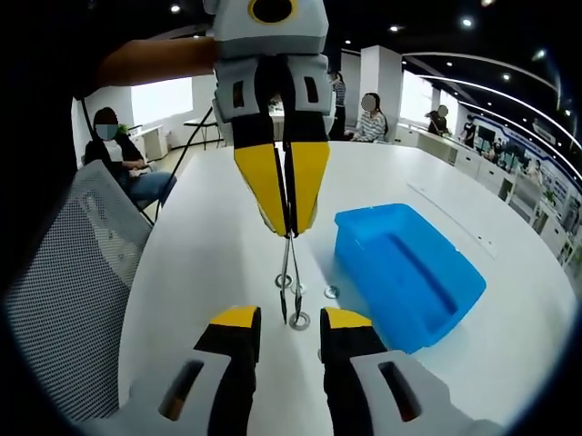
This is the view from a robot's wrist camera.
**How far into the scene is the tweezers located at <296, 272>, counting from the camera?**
20.9 cm

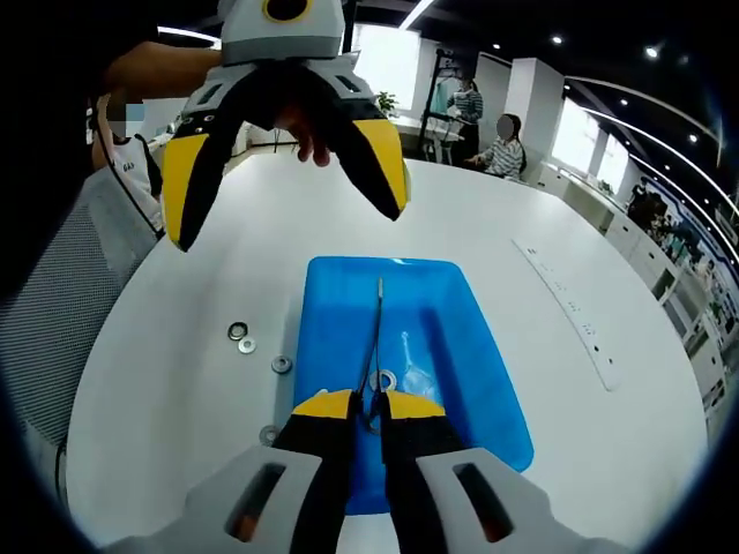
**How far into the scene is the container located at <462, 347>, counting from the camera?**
17.0 cm

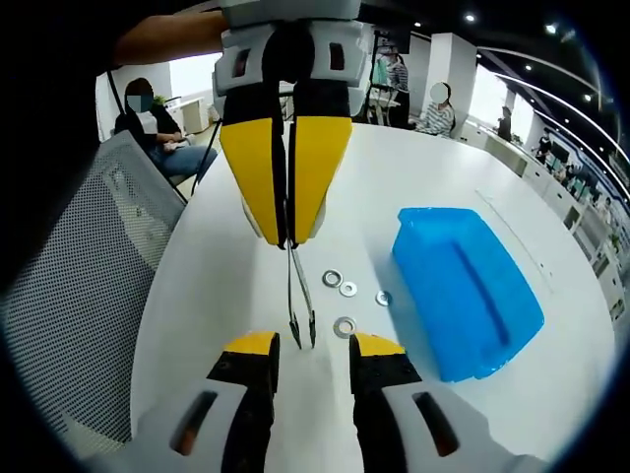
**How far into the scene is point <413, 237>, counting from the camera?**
16.8 cm

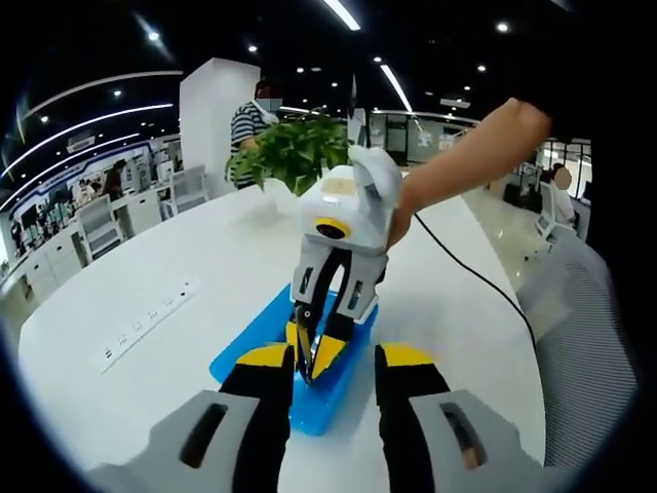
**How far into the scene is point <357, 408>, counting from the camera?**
17.6 cm

